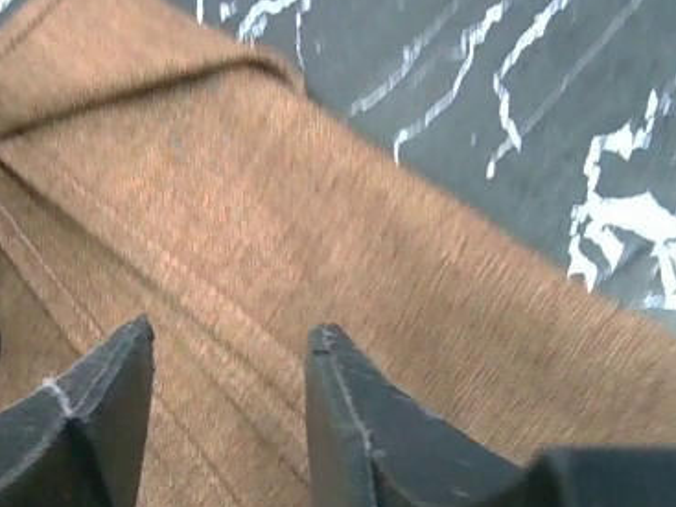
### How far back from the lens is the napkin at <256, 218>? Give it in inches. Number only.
8.9

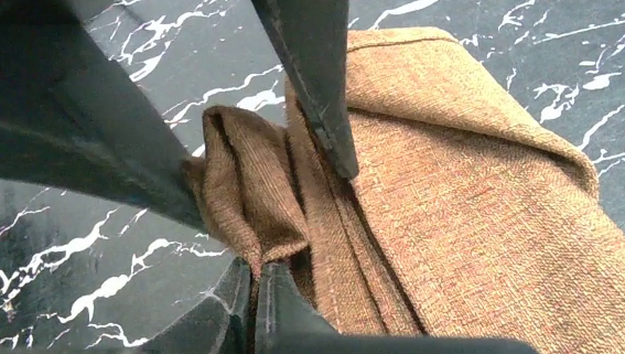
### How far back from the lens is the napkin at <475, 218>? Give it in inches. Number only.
6.3

